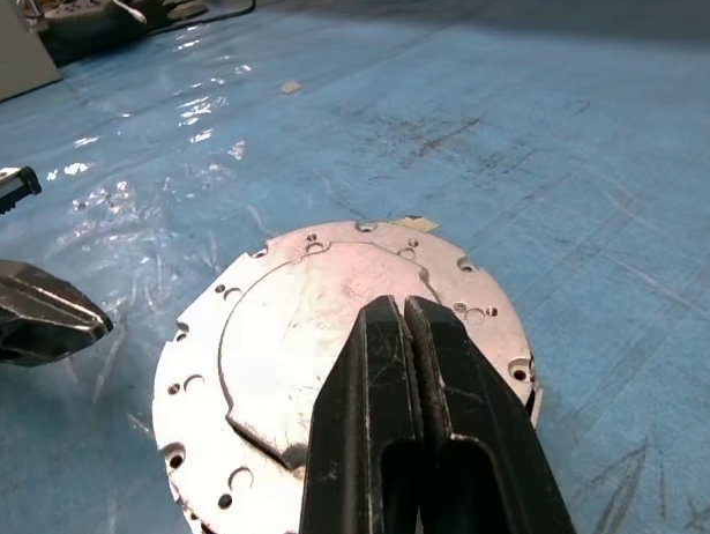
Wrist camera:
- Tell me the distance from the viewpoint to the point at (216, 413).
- 10.1 centimeters.
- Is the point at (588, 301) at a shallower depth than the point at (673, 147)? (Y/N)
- Y.
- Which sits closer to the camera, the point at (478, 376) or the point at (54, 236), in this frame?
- The point at (478, 376).
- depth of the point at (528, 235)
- 19.9 centimeters.
